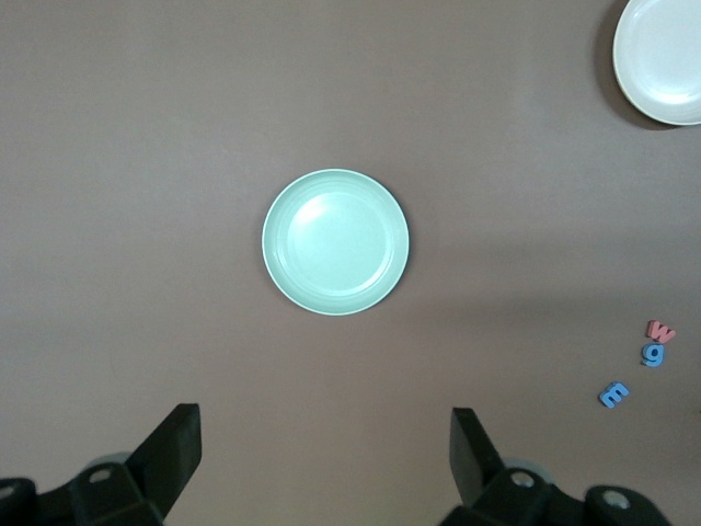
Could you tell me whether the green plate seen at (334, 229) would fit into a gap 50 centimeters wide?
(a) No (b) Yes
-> (b)
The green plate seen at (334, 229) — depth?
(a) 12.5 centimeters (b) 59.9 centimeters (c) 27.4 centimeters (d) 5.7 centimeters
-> (b)
